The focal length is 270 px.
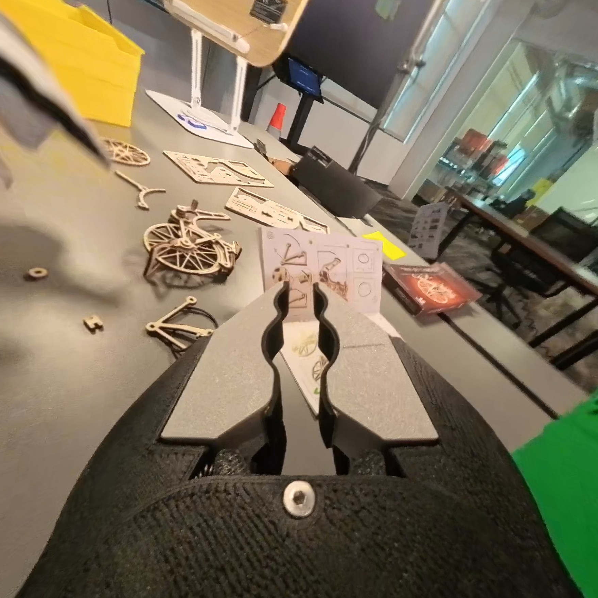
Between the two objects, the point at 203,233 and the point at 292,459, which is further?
the point at 203,233

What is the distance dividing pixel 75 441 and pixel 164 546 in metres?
0.125

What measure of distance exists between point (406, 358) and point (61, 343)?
18.9 centimetres

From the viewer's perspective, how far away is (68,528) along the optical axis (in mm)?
49

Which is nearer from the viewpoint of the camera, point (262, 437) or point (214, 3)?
point (262, 437)

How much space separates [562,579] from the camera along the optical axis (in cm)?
4.1

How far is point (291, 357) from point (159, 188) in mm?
272

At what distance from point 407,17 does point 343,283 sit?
2275 millimetres

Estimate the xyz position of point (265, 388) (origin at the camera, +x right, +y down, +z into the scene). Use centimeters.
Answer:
(-0.9, 2.6, 7.6)

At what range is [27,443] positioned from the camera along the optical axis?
12.3 centimetres

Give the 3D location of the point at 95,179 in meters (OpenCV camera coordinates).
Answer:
(-0.215, -0.125, 0.300)

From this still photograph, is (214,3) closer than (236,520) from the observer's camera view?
No

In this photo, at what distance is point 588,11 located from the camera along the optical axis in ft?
10.927

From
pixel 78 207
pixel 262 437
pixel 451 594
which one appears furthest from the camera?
pixel 78 207

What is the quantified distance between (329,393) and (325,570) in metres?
0.037

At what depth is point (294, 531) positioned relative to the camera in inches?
1.75

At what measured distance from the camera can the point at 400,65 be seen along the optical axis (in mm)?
664

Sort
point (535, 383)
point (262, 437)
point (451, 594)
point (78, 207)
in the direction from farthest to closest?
point (535, 383), point (78, 207), point (262, 437), point (451, 594)

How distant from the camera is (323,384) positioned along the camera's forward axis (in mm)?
79

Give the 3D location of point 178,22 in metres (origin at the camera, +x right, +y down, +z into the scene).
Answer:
(-0.951, -2.180, 2.285)

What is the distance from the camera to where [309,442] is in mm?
177

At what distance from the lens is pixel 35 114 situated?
0.616 feet

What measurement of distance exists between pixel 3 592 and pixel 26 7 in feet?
1.607
